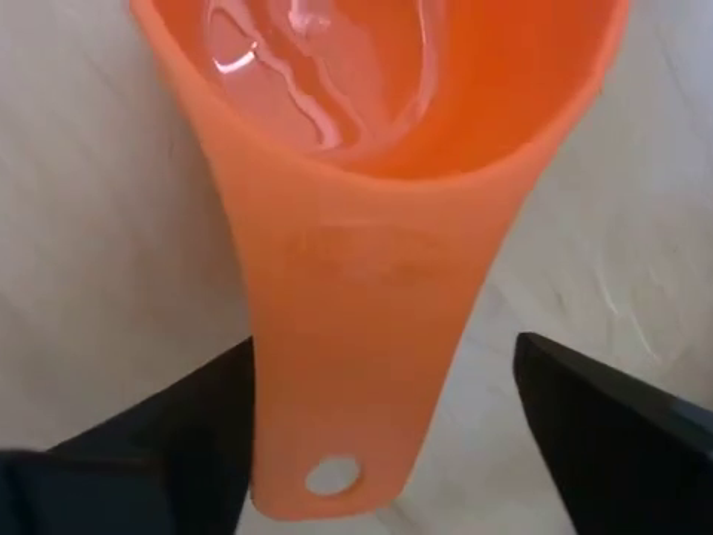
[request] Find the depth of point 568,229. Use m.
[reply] Maybe 0.153m.
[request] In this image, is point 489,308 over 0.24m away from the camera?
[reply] nope
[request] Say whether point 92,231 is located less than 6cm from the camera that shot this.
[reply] nope
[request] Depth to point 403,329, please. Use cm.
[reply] 8.5cm or so.
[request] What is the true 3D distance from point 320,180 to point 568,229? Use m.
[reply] I get 0.110m.
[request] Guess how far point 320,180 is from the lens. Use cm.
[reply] Close to 7.0cm.
